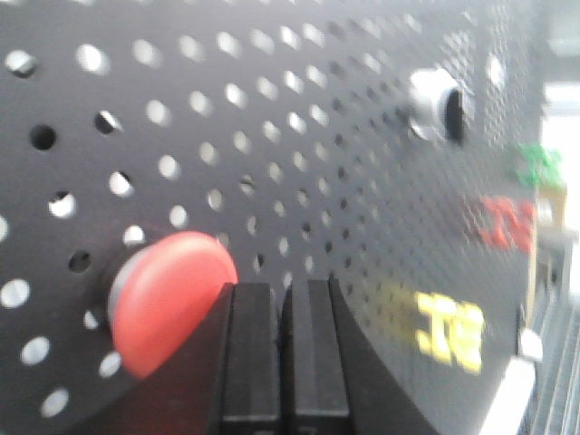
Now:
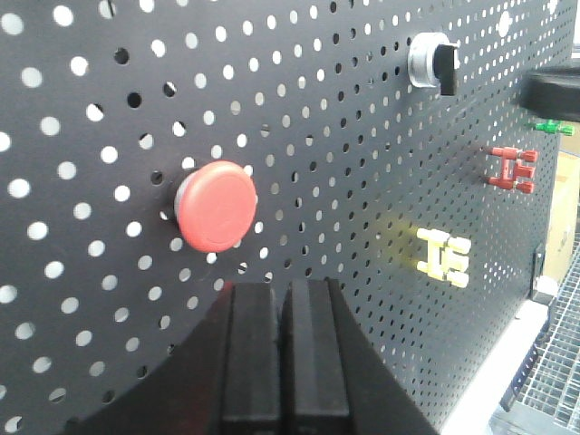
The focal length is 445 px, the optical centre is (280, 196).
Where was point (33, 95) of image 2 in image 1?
out of view
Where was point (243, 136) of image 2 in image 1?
[217, 192]
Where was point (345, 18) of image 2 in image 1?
[346, 45]
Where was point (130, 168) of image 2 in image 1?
[31, 249]
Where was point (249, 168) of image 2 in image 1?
[225, 236]
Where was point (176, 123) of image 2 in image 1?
[115, 175]
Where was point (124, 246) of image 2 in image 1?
[19, 383]
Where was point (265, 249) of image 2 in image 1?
hidden
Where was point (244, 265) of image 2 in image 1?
hidden
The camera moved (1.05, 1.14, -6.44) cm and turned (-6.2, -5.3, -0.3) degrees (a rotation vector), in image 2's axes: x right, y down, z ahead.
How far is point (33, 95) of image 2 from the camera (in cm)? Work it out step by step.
Match in image 1: out of view, so can't triangulate
Estimated depth ≈ 14.8 cm
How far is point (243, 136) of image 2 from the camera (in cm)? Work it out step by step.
Match in image 1: (217, 192)
Lens distortion: small
With the camera's turn undone = (217, 192) rotated by (6.2, 5.3, 0.3) degrees = (258, 144)
Shift in x = 258 − 243 = 15 px
Pixels from centre = 258 − 280 = -22 px
Depth = (focal length × move right − pixels from centre × move ahead) ÷ shift = (445 × 1.05 − (-22) × (-6.44)) ÷ 15 = (467.25 − 141.68) ÷ 15 = 325.57 ÷ 15 = 21.7 cm
